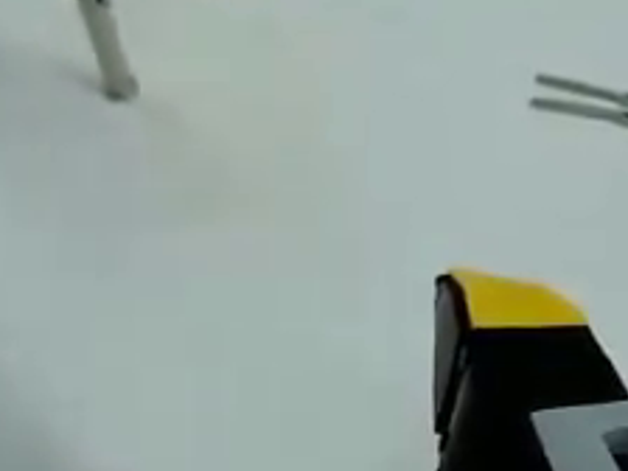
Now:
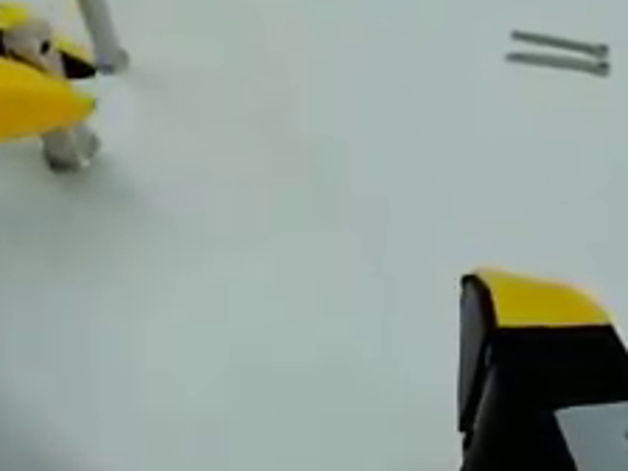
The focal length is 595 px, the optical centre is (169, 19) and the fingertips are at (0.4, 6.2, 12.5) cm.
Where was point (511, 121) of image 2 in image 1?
[528, 164]
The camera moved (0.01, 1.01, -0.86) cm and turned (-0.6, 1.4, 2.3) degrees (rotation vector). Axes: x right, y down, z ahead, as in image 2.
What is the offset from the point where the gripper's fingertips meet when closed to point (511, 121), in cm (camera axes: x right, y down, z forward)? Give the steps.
Same point in image 1: (528, 164)
Lens distortion: too large to triangulate
Estimated depth ≈ 21.9 cm
Right of the camera ≈ 14.5 cm
Down from the camera ≈ 4.3 cm
From the fingertips = (right, down, depth) − fingertips = (14.5, 4.3, 21.9) − (0.4, 6.2, 12.5) = (14.1, -1.9, 9.4) cm
Between the fingers? no
